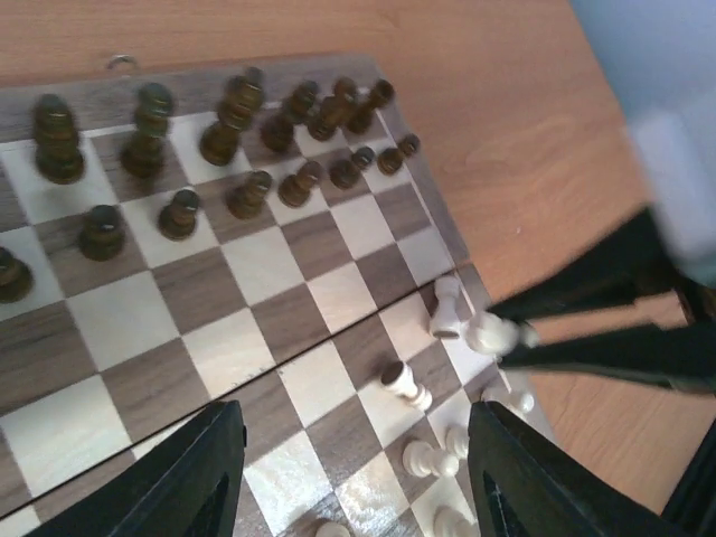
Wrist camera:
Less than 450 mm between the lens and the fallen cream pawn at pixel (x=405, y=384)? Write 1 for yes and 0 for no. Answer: 1
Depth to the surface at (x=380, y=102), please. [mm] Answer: ~227 mm
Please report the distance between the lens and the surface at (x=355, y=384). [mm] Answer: ~207 mm
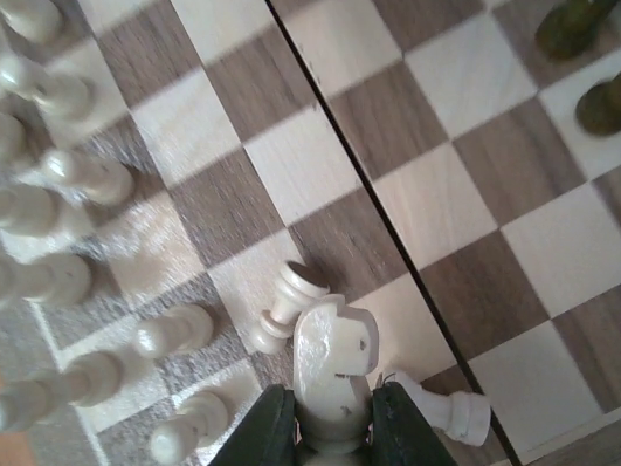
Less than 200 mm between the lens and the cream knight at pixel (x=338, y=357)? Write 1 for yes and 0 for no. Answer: 1
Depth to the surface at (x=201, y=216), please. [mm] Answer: ~152 mm
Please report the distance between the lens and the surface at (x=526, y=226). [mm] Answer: ~134 mm
